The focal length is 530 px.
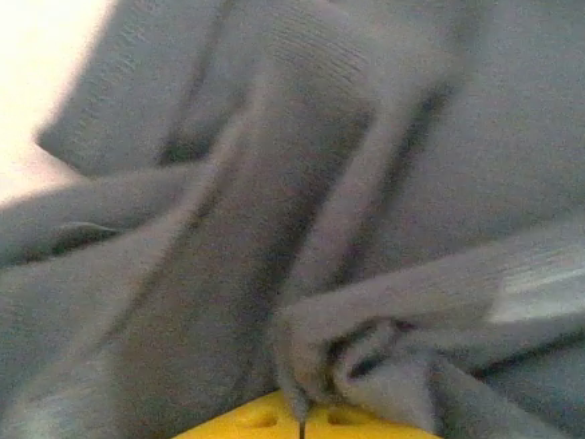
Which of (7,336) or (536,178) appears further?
(536,178)

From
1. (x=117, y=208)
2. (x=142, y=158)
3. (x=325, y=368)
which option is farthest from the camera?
(x=142, y=158)

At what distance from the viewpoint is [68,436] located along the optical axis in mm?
88

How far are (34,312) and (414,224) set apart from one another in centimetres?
7.7

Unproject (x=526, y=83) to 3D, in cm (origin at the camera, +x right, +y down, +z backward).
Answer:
(5.5, -3.2, -12.3)

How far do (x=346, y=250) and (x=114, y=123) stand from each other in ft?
0.233

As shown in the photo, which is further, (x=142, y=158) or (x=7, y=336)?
(x=142, y=158)

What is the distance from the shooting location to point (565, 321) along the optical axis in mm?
91

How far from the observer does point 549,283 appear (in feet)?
0.282

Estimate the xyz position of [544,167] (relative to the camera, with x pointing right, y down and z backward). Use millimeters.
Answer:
(56, -12, -117)

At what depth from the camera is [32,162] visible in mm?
134

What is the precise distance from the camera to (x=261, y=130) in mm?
106

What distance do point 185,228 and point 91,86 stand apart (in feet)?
0.192

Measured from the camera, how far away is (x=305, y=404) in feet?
0.275

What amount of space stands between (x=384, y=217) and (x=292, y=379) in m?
0.043

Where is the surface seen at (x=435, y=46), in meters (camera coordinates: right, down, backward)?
(0.035, -0.042, -0.127)

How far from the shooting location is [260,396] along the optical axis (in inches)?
3.82

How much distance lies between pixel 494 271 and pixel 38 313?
8.0cm

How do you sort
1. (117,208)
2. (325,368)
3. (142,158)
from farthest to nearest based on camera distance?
(142,158), (117,208), (325,368)

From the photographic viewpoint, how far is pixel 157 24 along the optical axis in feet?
0.460

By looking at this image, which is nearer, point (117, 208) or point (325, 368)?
point (325, 368)

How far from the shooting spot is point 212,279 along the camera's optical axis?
0.330 ft
